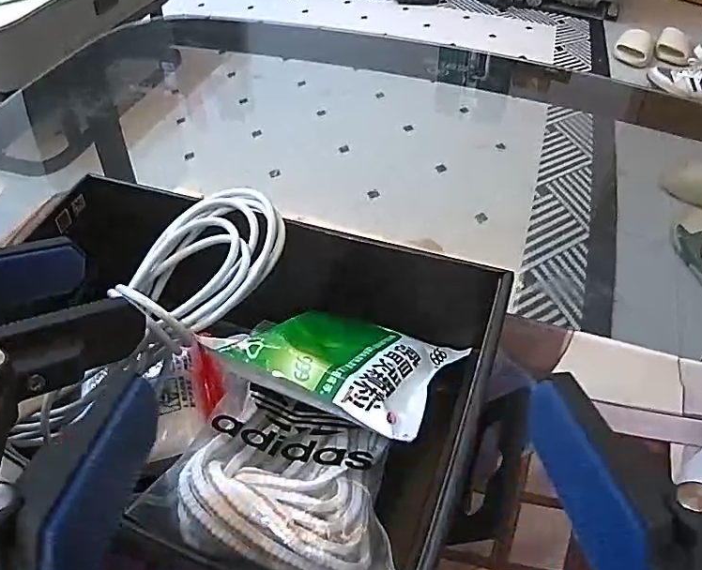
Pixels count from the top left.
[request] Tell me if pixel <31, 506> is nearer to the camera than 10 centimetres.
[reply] yes
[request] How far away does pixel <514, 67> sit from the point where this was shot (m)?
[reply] 0.455 metres
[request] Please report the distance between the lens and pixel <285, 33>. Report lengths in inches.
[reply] 19.8 inches
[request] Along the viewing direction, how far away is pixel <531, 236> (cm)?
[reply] 33.0 centimetres
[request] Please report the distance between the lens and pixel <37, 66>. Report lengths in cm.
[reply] 95.4 centimetres
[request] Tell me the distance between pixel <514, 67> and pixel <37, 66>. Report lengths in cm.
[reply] 94.2 centimetres
